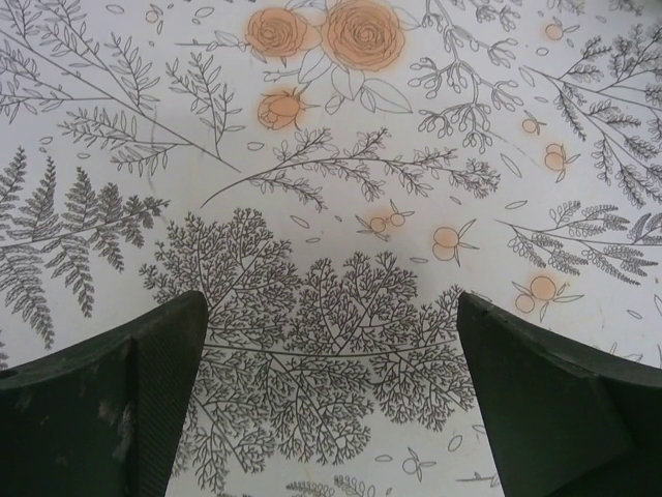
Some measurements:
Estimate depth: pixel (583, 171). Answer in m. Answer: Estimated at 0.188 m.
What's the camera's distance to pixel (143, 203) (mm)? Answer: Estimated at 168 mm.
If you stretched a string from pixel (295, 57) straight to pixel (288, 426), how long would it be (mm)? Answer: Around 160 mm, point to point.
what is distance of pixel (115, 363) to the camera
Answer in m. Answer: 0.088 m, roughly.
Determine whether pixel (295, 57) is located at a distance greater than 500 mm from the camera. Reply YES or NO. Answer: NO.
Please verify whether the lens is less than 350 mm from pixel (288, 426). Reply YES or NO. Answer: YES.
